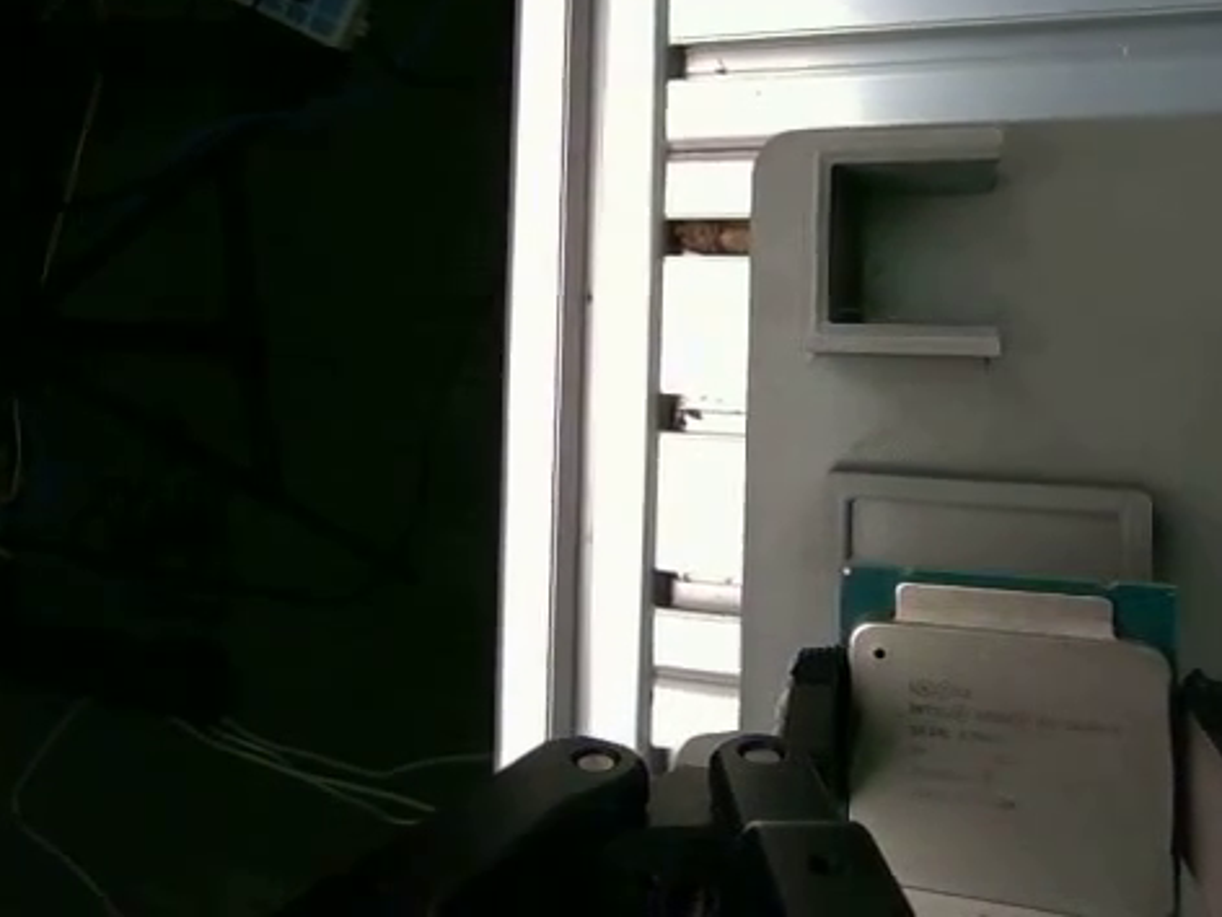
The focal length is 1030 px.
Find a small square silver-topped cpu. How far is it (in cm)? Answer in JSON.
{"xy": [1010, 760], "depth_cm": 13.2}
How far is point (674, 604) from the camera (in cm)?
20.2
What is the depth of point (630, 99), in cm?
18.7
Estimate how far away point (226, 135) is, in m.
1.17
